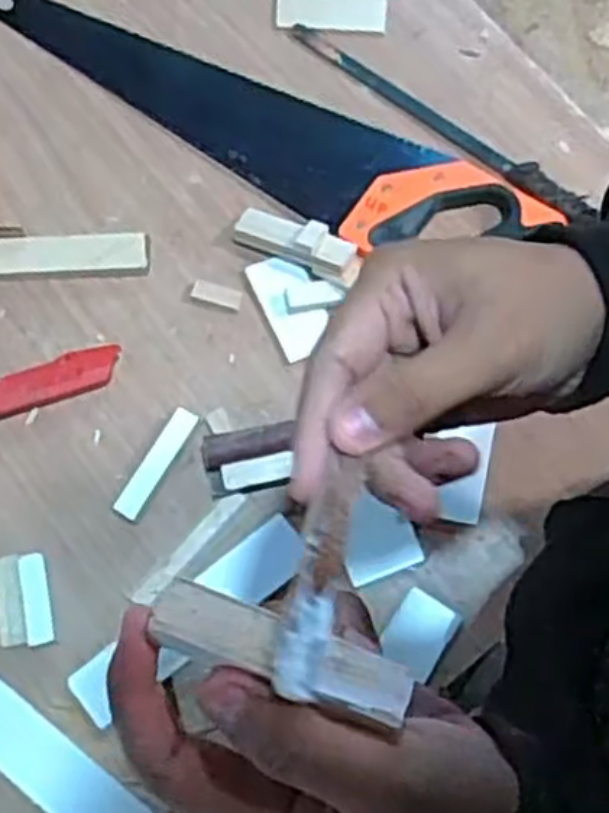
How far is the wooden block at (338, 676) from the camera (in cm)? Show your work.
Endpoints: (151, 603), (410, 702)
Actual span: about 7.8 cm
Apparent span = sqrt((410 - 151)^2 + (702 - 603)^2) = 277 px
Focal length: about 980 px
Distance from the camera = focal length * actual span / apparent span = 980 * 7.8 / 277 = 27.6 cm
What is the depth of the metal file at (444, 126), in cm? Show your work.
Endpoints: (302, 27), (590, 218)
Actual span: about 28.7 cm
Apparent span = sqrt((590 - 302)^2 + (218 - 27)^2) = 346 px
Distance from the camera = focal length * actual span / apparent span = 980 * 28.7 / 346 = 81.3 cm
